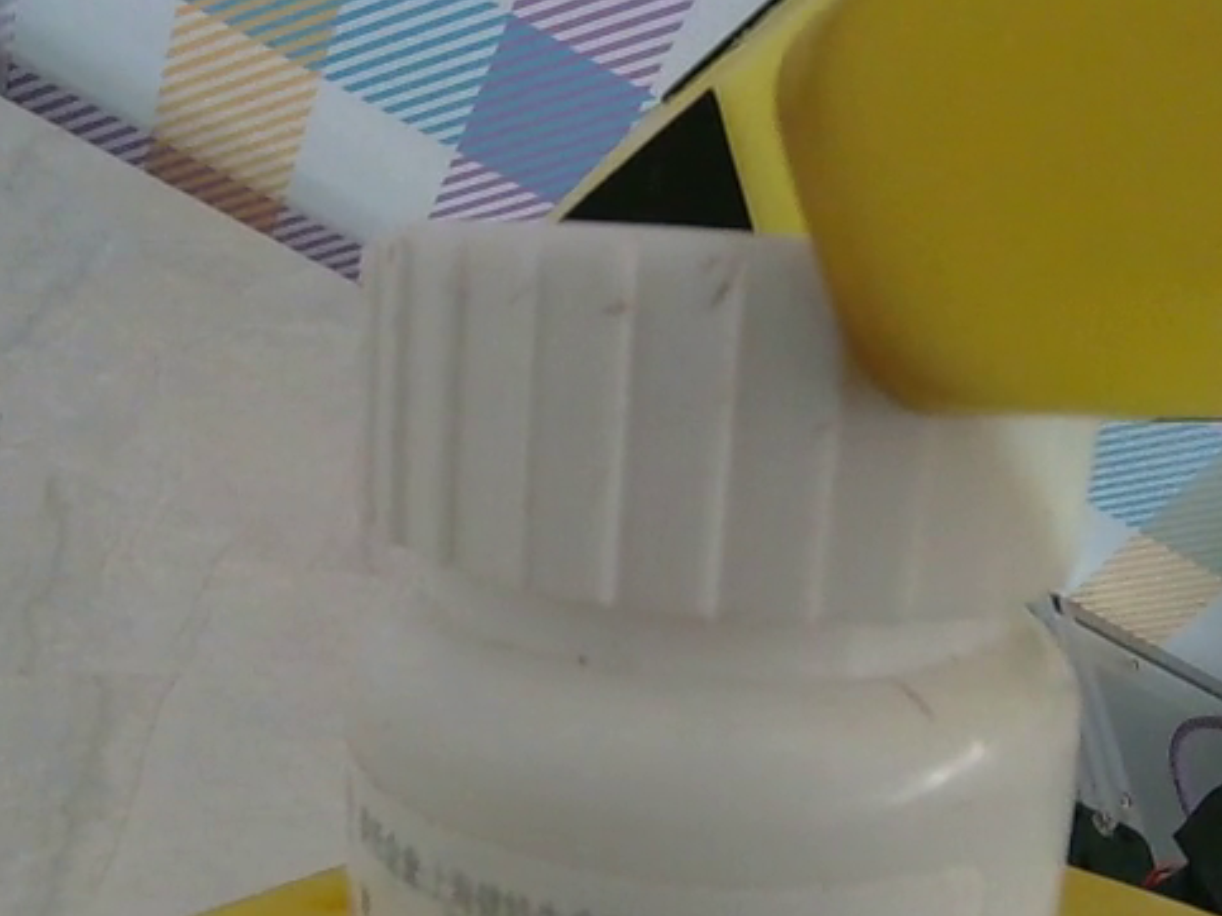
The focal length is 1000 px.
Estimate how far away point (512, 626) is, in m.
0.06
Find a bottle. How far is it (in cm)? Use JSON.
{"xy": [709, 823], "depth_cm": 5.0}
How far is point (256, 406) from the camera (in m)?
0.47
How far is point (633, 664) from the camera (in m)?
0.05
